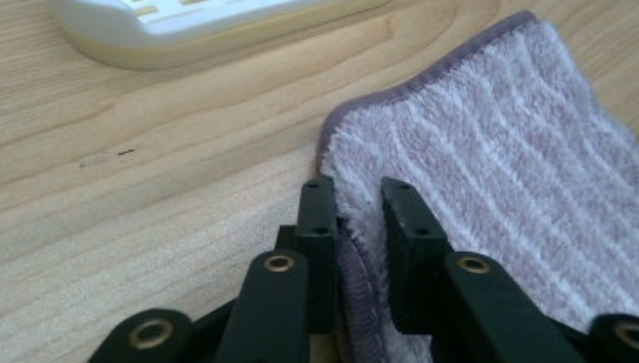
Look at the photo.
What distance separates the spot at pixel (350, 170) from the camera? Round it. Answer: Roughly 10 centimetres.
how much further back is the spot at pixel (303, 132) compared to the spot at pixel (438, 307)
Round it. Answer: Roughly 6 centimetres.
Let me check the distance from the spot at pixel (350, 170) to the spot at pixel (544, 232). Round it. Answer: Roughly 6 centimetres.
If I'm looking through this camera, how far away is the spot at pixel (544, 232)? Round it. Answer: Roughly 10 centimetres.
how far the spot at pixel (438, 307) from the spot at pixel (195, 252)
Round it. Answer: Roughly 7 centimetres.
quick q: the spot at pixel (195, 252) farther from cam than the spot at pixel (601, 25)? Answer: No.
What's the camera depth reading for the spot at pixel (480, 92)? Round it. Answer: Roughly 12 centimetres.
